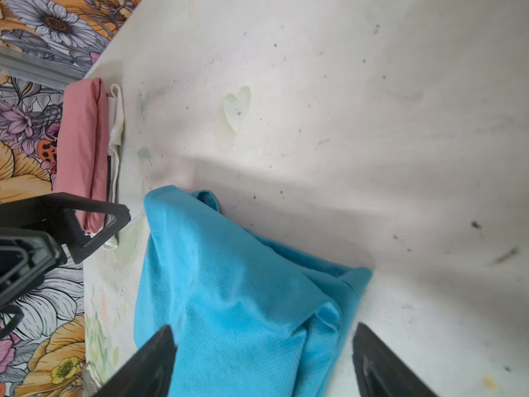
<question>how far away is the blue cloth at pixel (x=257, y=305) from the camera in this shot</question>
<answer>10.8 centimeters, roughly.</answer>
